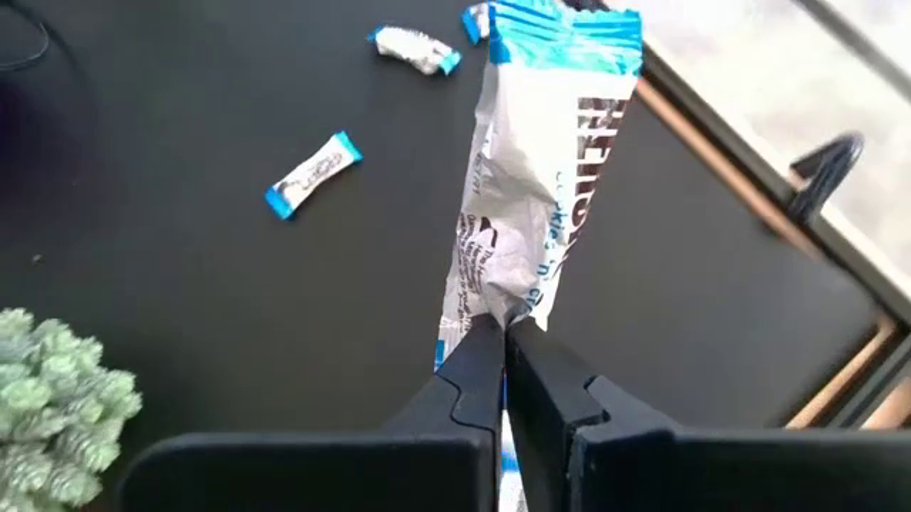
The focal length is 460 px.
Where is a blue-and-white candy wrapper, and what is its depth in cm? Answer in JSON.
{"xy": [403, 43], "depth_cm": 45.7}
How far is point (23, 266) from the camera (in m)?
0.407
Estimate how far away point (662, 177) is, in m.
0.450
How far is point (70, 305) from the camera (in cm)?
40.2
